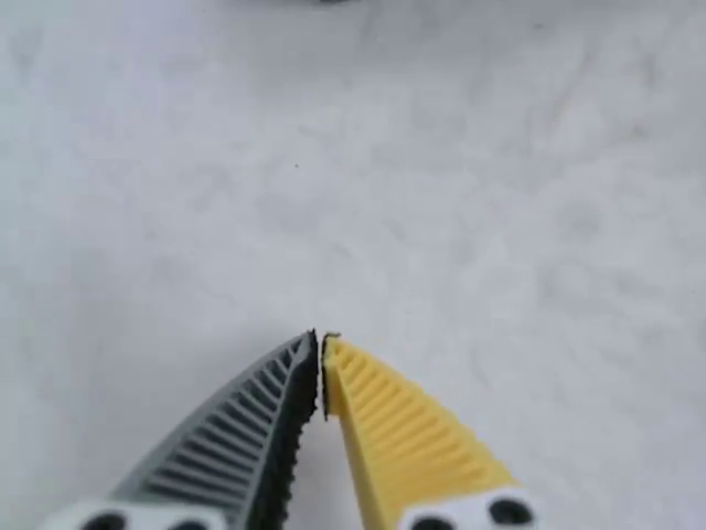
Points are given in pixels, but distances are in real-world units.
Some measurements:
Prompt: Find the distance between the spot at pixel (24, 320) and the spot at pixel (94, 133).
Response: About 7.3 centimeters, straight-line.

Prompt: Is it more than 35 centimeters from the camera to the spot at pixel (86, 417)? (Y/N)
Response: N.

Prompt: What's the depth to the spot at pixel (665, 146)?
Response: 14.6 centimeters, roughly.

Prompt: Say whether the spot at pixel (253, 171) is located less than 10 centimeters from the camera that shot this. (Y/N)
Response: N.

Prompt: Report the depth value at the spot at pixel (94, 133).
Response: It's roughly 19.0 centimeters from the lens.

